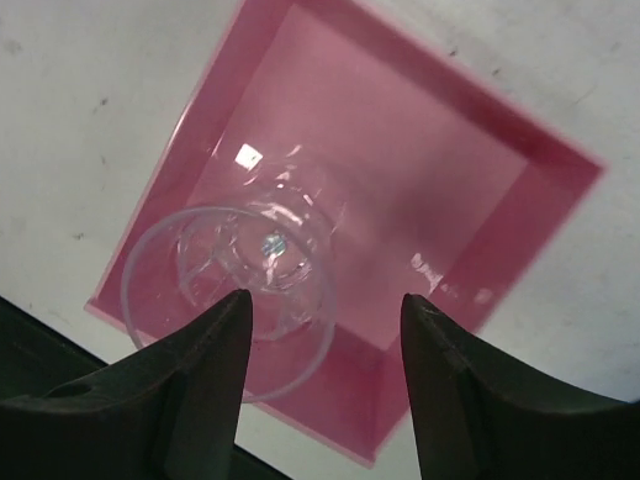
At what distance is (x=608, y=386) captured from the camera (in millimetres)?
284

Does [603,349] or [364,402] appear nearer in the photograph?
[364,402]

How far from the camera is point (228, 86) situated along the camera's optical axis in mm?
219

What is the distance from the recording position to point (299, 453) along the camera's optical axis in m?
0.320

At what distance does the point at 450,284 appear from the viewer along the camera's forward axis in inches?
9.90

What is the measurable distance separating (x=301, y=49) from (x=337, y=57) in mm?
18

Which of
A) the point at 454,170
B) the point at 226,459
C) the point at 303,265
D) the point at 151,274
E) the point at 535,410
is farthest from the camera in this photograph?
the point at 303,265

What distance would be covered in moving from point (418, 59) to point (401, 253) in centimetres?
10.3

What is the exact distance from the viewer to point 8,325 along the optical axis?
31.0 cm

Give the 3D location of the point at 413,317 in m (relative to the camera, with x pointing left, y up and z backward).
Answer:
(-0.024, -0.020, -0.122)

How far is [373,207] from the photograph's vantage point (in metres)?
0.261

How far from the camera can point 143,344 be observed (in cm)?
21.4

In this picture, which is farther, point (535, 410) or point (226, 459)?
point (226, 459)

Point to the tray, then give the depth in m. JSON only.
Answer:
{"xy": [398, 132], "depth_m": 0.248}

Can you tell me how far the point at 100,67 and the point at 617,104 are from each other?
0.874ft

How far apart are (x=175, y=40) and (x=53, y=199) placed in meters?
0.117

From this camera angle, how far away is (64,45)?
0.255 metres

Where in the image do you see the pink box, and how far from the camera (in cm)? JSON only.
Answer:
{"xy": [435, 157], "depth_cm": 25.0}

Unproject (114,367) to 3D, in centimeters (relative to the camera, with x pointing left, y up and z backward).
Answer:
(3.7, -2.3, -8.8)
